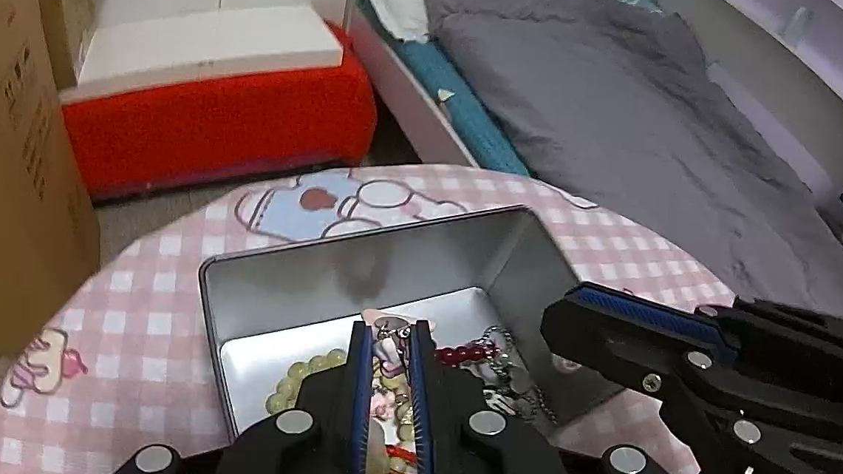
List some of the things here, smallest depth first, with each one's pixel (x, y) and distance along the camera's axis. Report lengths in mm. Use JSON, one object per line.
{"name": "gray metal tray", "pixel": [268, 310], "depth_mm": 186}
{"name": "red bead bracelet", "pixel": [482, 350], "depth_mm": 216}
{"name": "white flat box", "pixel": [134, 56], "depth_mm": 896}
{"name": "red storage stool", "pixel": [197, 131], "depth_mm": 979}

